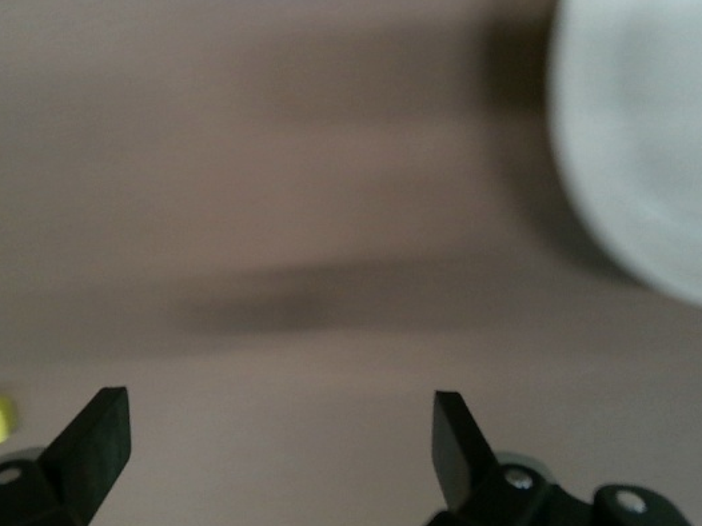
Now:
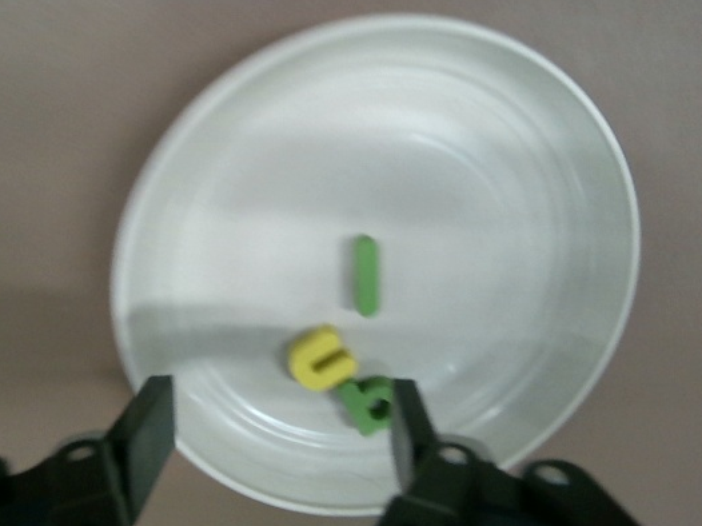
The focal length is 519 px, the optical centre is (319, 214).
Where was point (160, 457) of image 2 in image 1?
on the gripper
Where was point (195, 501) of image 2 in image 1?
[580, 318]
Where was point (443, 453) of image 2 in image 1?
on the gripper
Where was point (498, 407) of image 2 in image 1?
out of view
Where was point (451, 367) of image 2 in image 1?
out of view
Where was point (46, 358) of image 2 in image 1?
[434, 177]
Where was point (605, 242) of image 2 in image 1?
out of view
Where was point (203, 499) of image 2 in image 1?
[589, 316]
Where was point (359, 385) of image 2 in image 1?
out of view
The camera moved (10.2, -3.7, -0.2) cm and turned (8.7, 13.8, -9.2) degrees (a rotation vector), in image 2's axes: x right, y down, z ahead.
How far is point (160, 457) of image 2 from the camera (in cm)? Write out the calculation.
Match in image 1: it moves with the camera, so can't triangulate
Depth by eye: about 14.4 cm
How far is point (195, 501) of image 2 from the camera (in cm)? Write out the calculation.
Match in image 1: (580, 318)
Lens distortion: small
Corrected for the turn = (580, 318) rotated by (-8.7, -13.8, 9.2) degrees = (422, 421)
Shift in x = 422 - 195 = 227 px
Pixels from centre = 422 - 319 = 103 px
Depth = (focal length * move right - pixels from centre * move ahead) / shift = (519 * 10.2 - 103 * (-0.2)) / 227 = (5293.8 - (-20.6)) / 227 = 5314.4 / 227 = 23.4 cm
